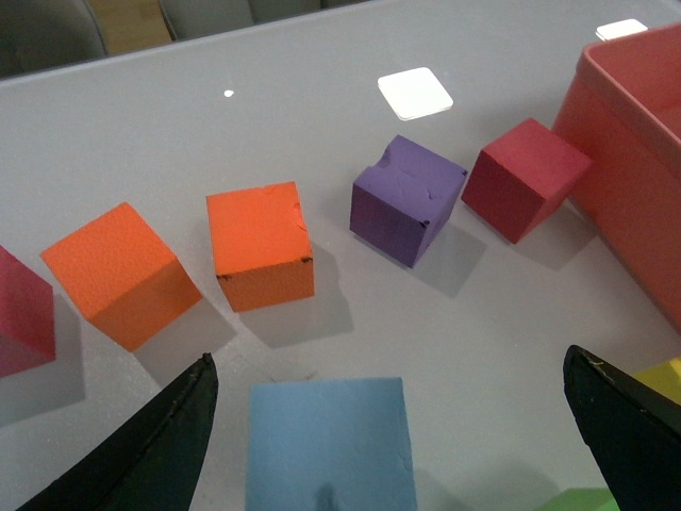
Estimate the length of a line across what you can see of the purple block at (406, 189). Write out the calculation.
Physical size ≈ 7.9 cm
Opposite edges: (373, 244), (431, 151)
Size in the image = √((431 - 373)² + (244 - 151)²) = 110 px
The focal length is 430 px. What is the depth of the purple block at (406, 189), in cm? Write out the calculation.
Distance = focal length · physical size / size in the image = 430 · 7.9 / 110 = 30.9 cm
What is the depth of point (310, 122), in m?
0.398
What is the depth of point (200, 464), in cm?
9.1
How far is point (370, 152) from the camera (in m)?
0.382
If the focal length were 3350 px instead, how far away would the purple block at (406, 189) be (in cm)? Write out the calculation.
Distance = focal length · physical size / size in the image = 3350 · 7.9 / 110 = 240.6 cm
